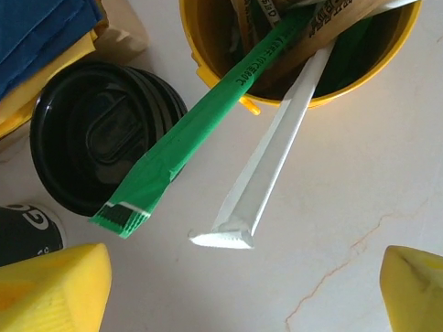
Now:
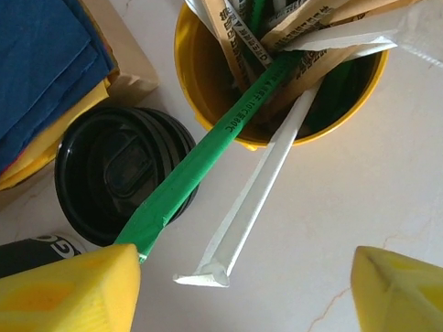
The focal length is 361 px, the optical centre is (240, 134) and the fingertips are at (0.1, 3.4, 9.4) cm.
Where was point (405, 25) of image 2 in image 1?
out of view
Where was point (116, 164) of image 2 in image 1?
[100, 126]
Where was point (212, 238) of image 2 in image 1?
[226, 197]
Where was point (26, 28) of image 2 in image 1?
out of view
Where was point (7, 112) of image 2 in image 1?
out of view
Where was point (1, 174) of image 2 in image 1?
out of view
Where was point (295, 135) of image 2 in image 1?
[312, 92]
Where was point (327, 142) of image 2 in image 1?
[327, 116]
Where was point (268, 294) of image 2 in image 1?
[256, 271]
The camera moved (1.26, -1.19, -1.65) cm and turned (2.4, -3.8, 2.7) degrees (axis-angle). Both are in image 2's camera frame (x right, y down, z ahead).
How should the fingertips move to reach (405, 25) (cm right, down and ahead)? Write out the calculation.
Match in image 1: out of view, so can't triangulate
Estimated depth: about 7.5 cm
Right of the camera = (x - centre x) * depth / focal length = (405 - 240) * 7.5 / 361 = 3.4 cm
Down from the camera = (y - centre y) * depth / focal length = (25 - 134) * 7.5 / 361 = -2.3 cm
From the fingertips = (right, down, depth) - fingertips = (3.4, -2.3, 7.5) - (0.1, 3.4, 9.4) = (3.3, -5.7, -1.9) cm
If I closed now, would that point be between the fingertips? no
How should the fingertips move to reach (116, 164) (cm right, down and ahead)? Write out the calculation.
Match in image 1: (100, 126)
Lens distortion: small
With the camera's turn undone = (100, 126) rotated by (-2.4, 3.8, -2.7) degrees = (127, 147)
Disparity in y = 147 - 164 = -17 px
Pixels from centre = 147 - 134 = 13 px
Depth = (focal length * move down - pixels from centre * move ahead) / disparity = (361 * (-1.19) - 13 * (-1.65)) / (-17) = (-429.59 - (-21.45)) / (-17) = -408.14 / (-17) = 24.0 cm
Right of the camera = (x - centre x) * depth / focal length = (116 - 240) * 24.0 / 361 = -8.2 cm
Down from the camera = (y - centre y) * depth / focal length = (164 - 134) * 24.0 / 361 = 2.0 cm
From the fingertips = (right, down, depth) - fingertips = (-8.2, 2.0, 24.0) - (0.1, 3.4, 9.4) = (-8.3, -1.4, 14.6) cm
If I closed now, would that point be between the fingertips? no
